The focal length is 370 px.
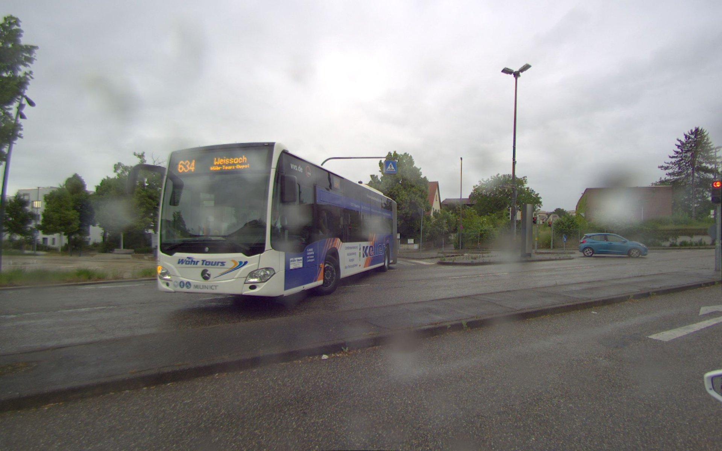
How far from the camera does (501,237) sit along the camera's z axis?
42.3 metres

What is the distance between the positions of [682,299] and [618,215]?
121 feet

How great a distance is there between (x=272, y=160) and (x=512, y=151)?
681 inches

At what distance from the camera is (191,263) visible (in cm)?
671

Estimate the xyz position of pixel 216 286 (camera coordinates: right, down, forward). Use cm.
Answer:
(-260, 99, 653)

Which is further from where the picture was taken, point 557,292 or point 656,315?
point 557,292

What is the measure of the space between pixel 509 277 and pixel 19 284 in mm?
13263

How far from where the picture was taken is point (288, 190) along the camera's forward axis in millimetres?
6628

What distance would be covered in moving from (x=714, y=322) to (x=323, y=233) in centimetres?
691

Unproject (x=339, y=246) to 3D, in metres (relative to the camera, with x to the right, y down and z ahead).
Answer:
(-0.59, 0.42, 9.00)

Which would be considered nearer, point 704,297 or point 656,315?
point 656,315

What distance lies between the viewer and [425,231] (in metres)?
47.5

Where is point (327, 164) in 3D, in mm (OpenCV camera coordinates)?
(-821, -1373, 8317)

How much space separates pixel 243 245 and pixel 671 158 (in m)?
82.3

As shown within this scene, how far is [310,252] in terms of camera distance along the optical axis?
725 cm

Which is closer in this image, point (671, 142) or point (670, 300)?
point (670, 300)

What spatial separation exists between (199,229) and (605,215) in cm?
4371

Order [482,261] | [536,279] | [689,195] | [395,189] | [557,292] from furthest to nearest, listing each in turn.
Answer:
1. [689,195]
2. [395,189]
3. [482,261]
4. [536,279]
5. [557,292]

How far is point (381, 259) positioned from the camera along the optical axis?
536 inches

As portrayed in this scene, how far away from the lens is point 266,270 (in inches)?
256

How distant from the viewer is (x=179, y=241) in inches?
268

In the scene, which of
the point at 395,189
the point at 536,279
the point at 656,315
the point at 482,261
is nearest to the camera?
the point at 656,315

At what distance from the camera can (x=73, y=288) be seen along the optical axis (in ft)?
29.8
